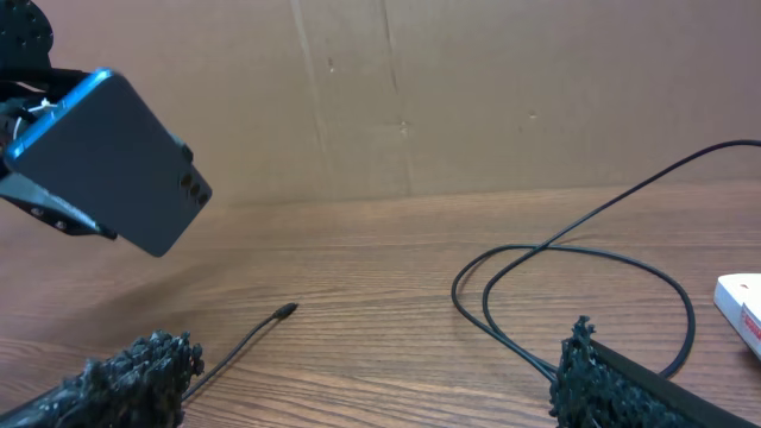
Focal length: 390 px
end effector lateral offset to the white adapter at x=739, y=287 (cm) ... right 29
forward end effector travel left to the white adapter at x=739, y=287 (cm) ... 19
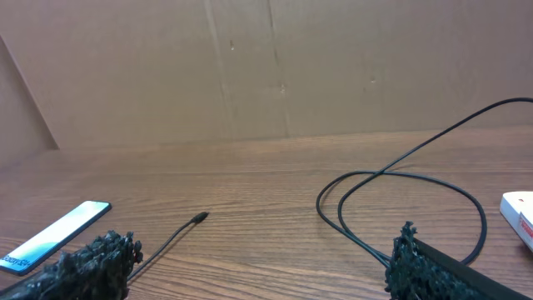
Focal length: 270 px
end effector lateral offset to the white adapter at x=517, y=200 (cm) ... right 29
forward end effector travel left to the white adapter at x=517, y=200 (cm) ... 19
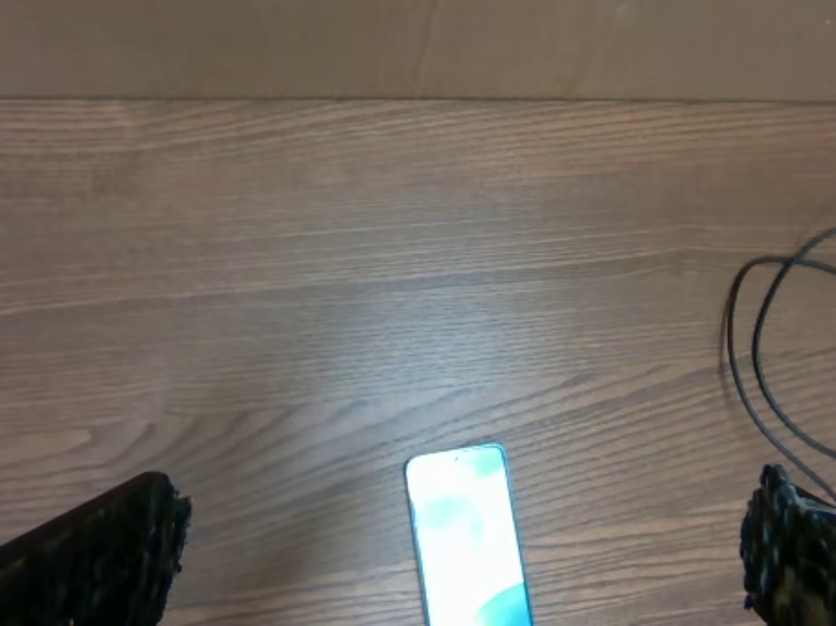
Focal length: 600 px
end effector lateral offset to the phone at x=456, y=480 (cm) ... left 1
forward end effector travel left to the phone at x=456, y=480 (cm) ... 27
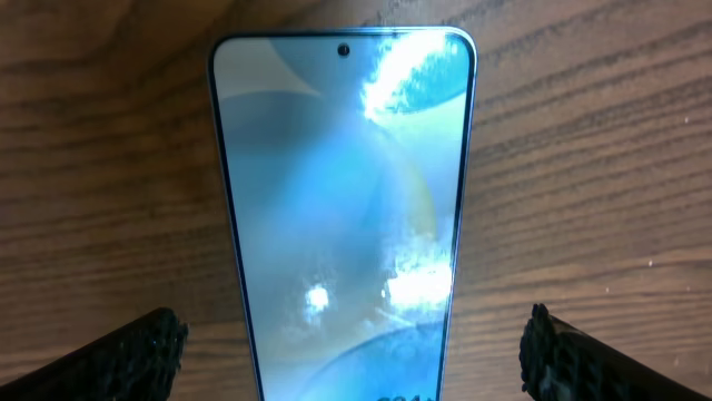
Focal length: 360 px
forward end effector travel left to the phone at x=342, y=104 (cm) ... 3
